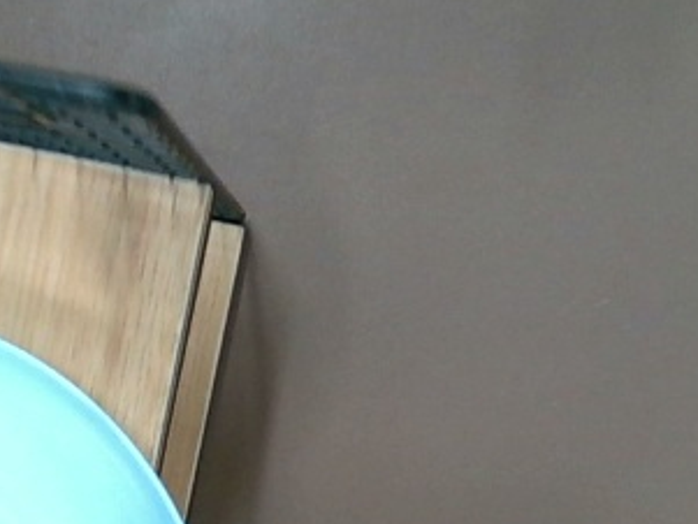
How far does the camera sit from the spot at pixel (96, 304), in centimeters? 23.1 cm.
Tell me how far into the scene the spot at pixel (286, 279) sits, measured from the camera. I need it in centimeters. 39.4 cm.
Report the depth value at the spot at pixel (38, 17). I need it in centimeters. 39.1 cm.
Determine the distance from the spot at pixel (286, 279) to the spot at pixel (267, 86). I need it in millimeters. 84 mm.
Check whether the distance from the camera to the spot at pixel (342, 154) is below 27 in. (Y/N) Y.
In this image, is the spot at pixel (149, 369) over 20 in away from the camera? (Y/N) N.
